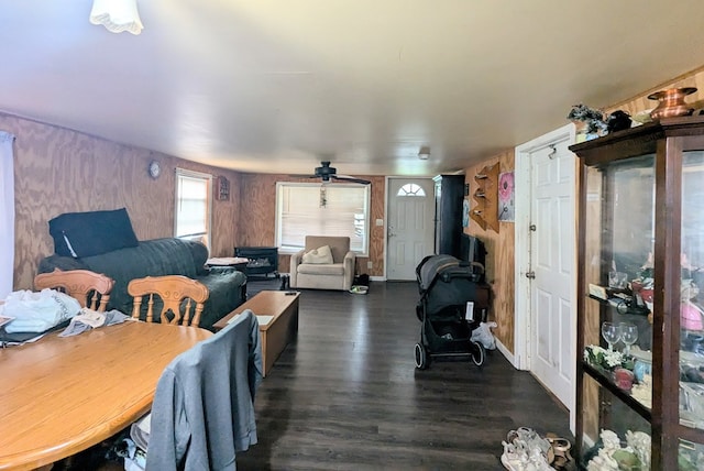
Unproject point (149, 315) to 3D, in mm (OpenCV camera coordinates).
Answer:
(-1155, 454, 2127)

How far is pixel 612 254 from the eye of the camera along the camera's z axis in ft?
6.20

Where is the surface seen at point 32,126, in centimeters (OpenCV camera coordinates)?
(-260, -89, 304)

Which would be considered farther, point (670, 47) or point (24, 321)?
point (24, 321)

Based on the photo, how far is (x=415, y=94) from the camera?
79.8 inches

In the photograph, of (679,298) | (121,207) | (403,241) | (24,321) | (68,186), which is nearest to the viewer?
(679,298)

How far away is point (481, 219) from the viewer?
177 inches

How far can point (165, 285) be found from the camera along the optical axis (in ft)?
6.75

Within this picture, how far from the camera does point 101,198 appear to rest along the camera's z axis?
153 inches

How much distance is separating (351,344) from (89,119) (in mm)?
3095

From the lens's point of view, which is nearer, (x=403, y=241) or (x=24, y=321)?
(x=24, y=321)

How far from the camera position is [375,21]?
1.25m

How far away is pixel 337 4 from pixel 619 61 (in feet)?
3.91

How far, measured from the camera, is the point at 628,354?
175 cm

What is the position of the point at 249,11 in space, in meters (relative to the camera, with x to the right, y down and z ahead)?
(-0.33, -0.72, 1.20)

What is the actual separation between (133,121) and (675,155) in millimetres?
3331

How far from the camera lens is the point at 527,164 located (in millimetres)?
3406

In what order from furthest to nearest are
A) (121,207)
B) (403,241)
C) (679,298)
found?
1. (403,241)
2. (121,207)
3. (679,298)

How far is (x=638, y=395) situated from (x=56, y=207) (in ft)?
14.1

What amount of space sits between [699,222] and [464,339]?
2379 millimetres

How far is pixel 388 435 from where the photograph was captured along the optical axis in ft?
7.76

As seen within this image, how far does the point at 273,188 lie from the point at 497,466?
662cm

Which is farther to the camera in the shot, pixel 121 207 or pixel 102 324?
pixel 121 207
